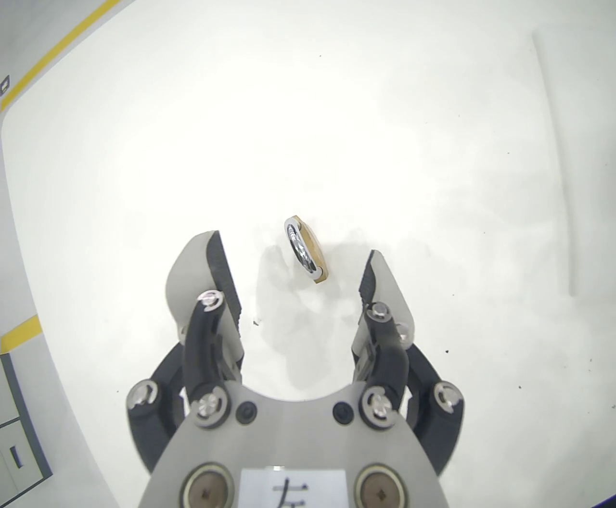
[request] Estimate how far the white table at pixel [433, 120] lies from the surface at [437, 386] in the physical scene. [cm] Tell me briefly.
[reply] Close to 17.3 cm.
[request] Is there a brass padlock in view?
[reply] yes
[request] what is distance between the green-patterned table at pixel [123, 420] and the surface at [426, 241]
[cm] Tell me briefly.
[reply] I can't tell, because I don't see any green-patterned table.
